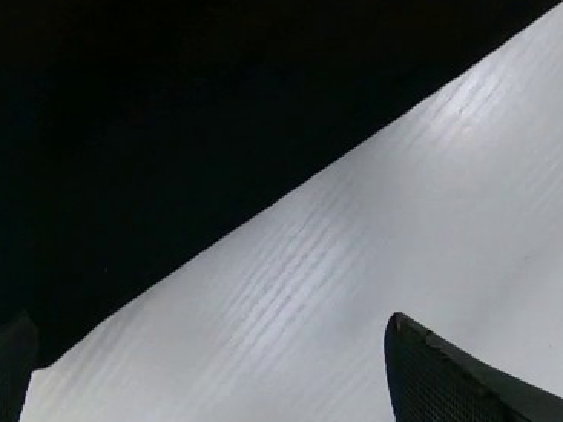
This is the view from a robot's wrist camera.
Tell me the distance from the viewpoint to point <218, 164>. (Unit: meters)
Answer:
0.198
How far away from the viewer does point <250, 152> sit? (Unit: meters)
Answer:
0.199
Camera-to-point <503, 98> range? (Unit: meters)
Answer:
0.222
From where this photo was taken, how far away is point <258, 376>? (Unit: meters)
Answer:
0.225
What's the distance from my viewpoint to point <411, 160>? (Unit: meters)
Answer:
0.219
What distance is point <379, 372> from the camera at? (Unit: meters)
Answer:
0.239
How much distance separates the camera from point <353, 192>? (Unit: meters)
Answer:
0.217
